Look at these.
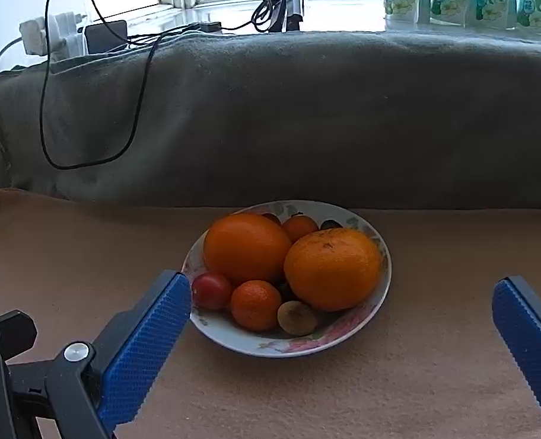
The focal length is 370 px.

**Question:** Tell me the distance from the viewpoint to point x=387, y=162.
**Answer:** 32.7 cm.

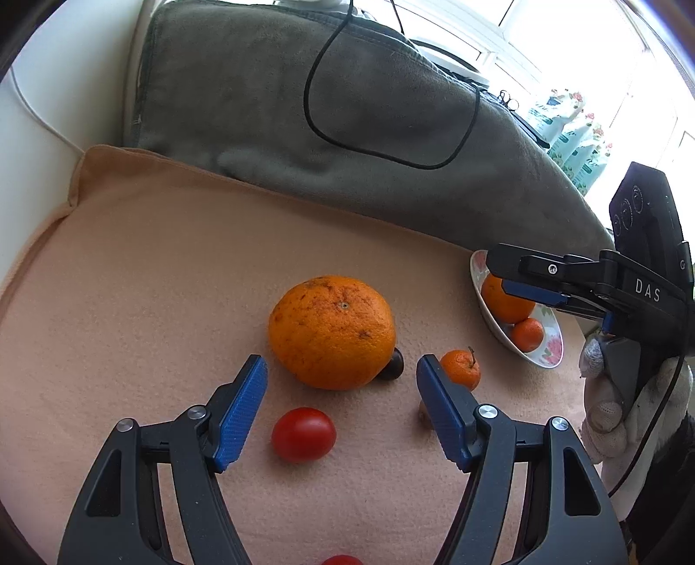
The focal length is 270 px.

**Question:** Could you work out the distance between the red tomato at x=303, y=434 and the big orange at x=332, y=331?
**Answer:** 5.3 cm.

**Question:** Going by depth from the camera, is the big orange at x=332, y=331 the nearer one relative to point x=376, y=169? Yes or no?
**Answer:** Yes.

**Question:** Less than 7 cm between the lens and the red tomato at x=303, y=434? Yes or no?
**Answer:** No.

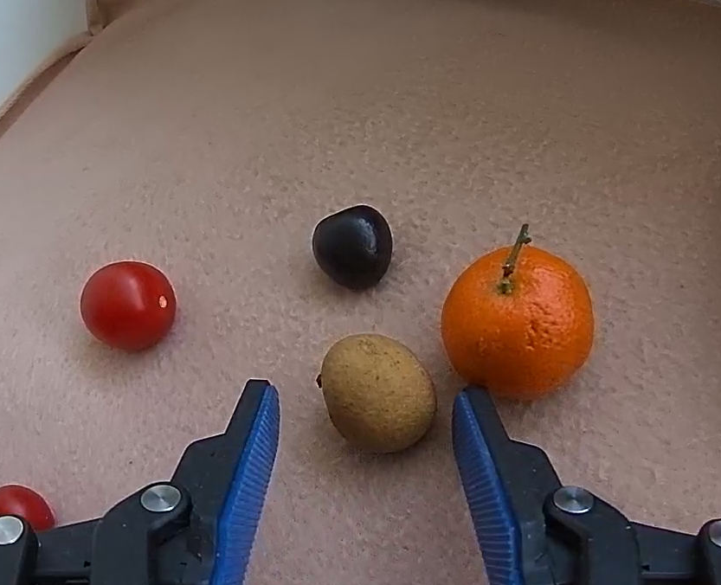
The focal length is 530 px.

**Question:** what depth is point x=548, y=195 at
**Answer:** 15.7 cm.

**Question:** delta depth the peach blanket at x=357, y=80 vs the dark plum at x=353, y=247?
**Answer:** 5.9 cm.

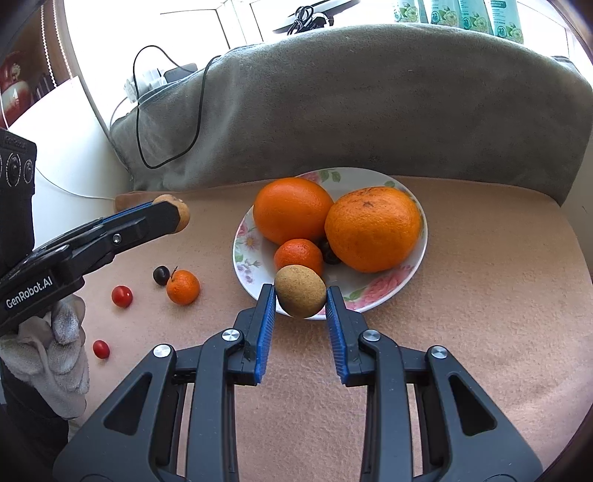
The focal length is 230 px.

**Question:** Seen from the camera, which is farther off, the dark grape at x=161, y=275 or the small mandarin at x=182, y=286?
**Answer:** The dark grape.

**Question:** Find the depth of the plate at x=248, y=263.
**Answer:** 20.4 cm.

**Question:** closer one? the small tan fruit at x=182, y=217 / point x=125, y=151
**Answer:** The small tan fruit at x=182, y=217.

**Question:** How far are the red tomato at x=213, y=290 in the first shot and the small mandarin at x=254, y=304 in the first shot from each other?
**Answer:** 3.5 cm.

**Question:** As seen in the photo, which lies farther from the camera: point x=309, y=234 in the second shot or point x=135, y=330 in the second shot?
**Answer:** Point x=309, y=234 in the second shot.

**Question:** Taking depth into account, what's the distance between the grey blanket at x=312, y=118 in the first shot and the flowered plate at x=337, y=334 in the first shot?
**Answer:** 18.4 cm.

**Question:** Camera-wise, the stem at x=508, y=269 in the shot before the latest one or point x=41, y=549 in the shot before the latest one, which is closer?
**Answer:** Point x=41, y=549 in the shot before the latest one.

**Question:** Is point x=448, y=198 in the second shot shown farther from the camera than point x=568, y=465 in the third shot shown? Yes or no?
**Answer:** Yes.

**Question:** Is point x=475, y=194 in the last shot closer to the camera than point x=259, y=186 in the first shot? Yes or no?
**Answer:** Yes.

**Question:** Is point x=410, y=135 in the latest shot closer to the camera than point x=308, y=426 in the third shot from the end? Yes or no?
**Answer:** No.

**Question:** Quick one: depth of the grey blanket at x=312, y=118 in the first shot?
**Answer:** 31.3 cm.

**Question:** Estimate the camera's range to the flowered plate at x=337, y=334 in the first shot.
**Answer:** 24.8 cm.

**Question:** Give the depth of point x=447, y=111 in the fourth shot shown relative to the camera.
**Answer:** 16.4 cm.

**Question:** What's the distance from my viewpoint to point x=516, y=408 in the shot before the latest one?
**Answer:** 12.8 cm.

